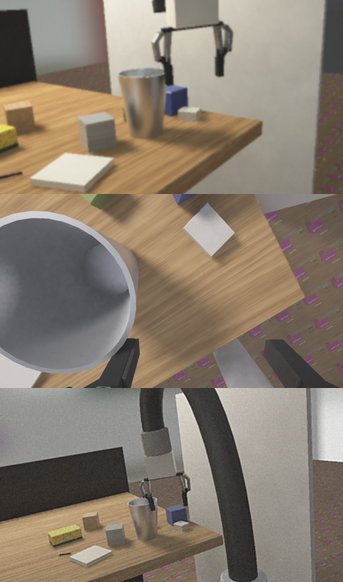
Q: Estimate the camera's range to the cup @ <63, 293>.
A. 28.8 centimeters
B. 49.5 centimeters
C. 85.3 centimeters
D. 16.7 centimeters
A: D
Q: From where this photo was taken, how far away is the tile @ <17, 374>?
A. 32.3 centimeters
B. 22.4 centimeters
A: B
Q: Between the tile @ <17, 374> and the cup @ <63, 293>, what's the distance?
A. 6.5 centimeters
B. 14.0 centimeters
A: B
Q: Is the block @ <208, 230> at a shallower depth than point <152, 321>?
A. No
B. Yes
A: B
